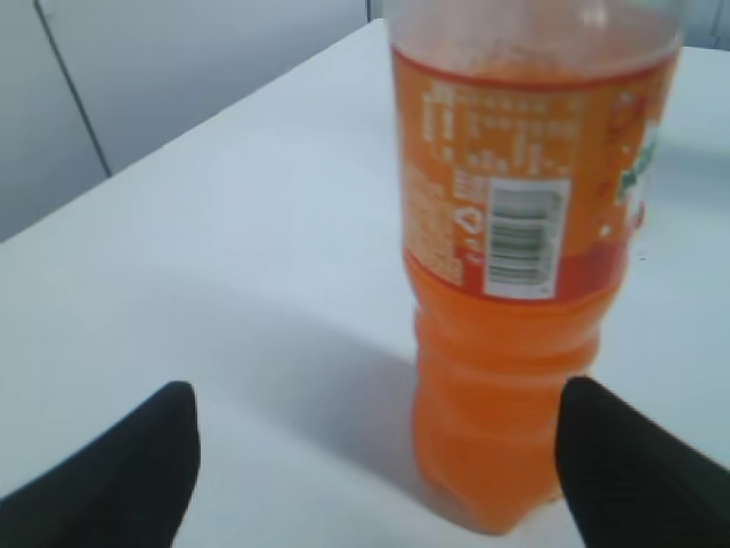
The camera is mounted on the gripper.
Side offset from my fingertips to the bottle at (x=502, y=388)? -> Right by 0.037 meters.
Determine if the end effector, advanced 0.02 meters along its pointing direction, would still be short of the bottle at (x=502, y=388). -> Yes.
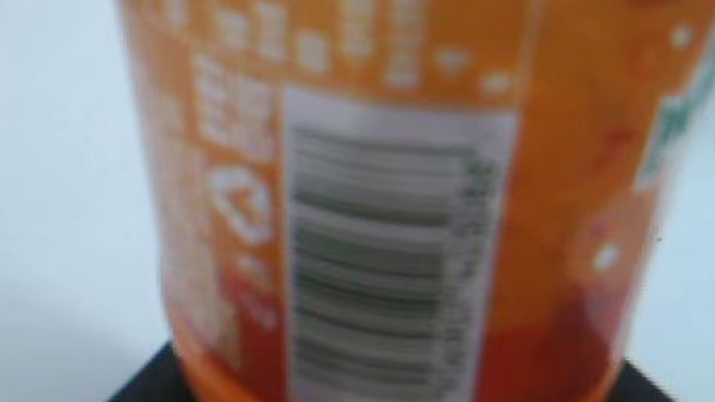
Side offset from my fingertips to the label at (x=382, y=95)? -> Left by 0.001 meters.
